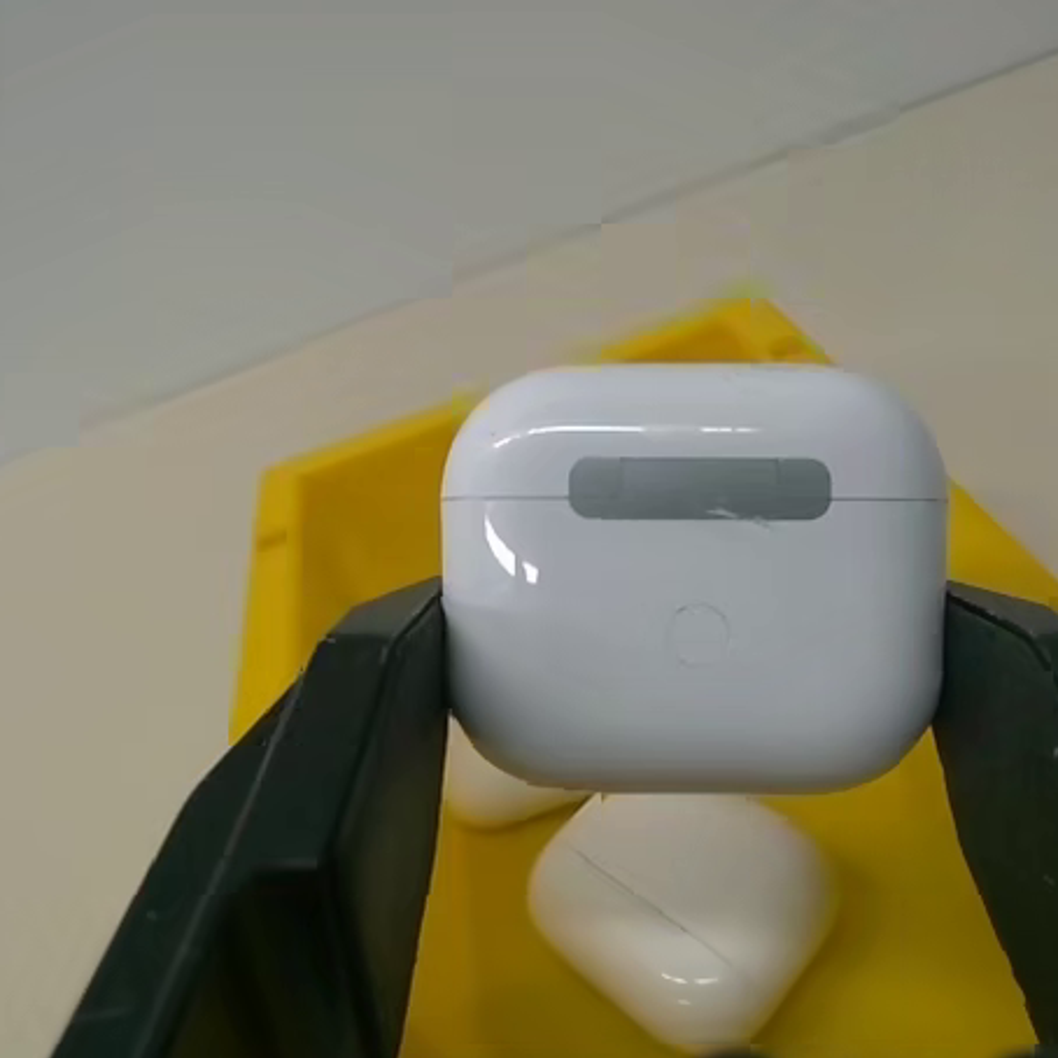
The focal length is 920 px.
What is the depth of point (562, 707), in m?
0.087
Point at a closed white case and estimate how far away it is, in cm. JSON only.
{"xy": [695, 560], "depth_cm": 8.7}
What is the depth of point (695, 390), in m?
0.089
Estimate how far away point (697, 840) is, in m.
0.161
